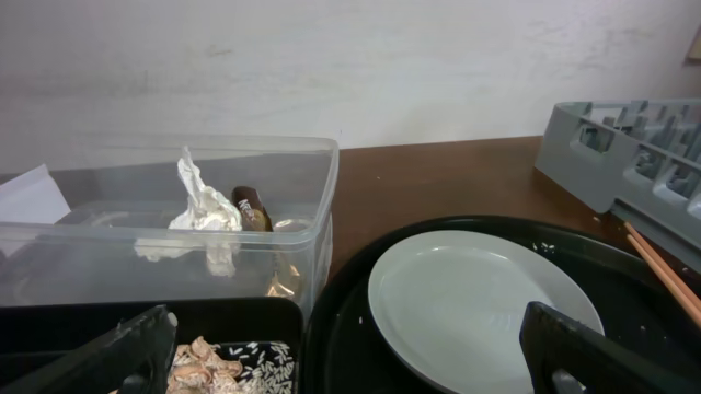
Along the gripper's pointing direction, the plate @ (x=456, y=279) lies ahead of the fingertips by 20.4 cm.
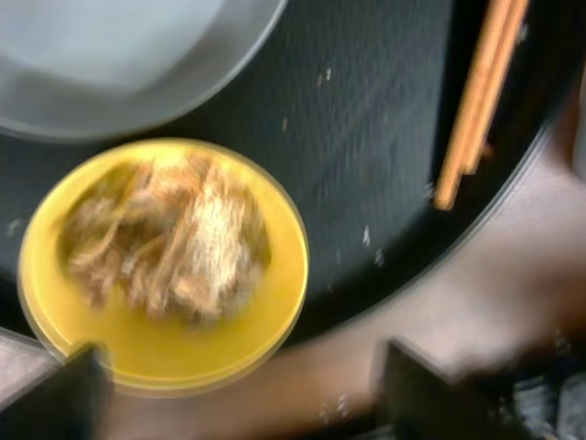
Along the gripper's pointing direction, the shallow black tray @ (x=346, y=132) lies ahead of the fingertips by 13.1 cm.
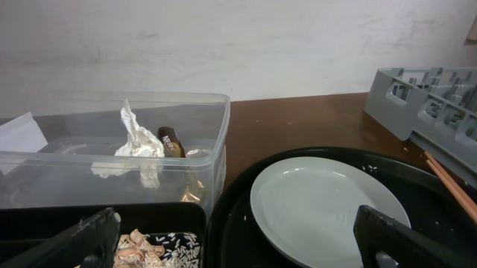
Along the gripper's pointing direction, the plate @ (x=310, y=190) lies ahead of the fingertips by 20.4 cm.
